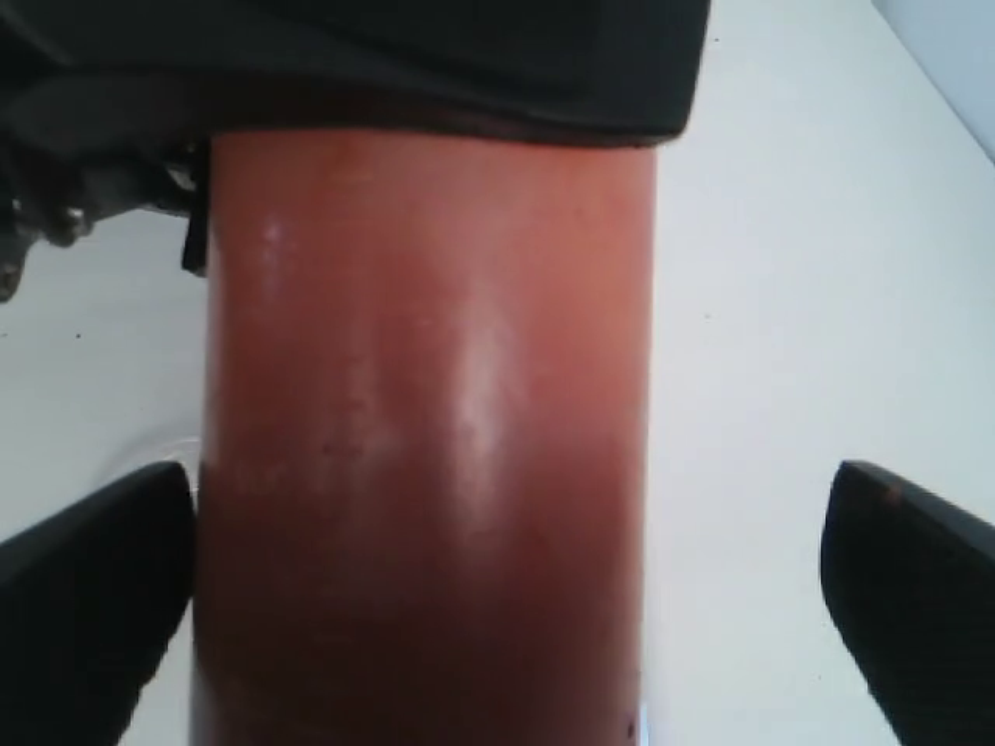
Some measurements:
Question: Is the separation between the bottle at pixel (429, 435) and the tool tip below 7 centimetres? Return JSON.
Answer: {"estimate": true}

